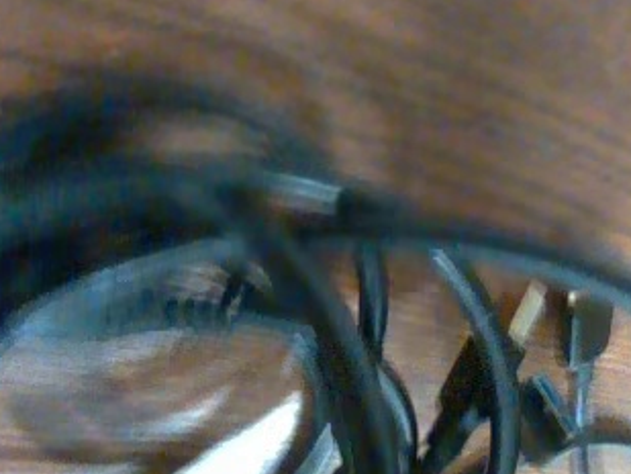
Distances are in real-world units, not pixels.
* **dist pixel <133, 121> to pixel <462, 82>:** 6.3cm
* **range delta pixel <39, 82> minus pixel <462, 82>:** -2.7cm
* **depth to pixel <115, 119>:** 11.2cm
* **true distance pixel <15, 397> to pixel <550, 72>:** 12.2cm
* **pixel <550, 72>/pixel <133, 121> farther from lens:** pixel <550, 72>
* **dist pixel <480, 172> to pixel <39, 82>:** 8.6cm
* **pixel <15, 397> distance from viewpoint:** 12.2cm
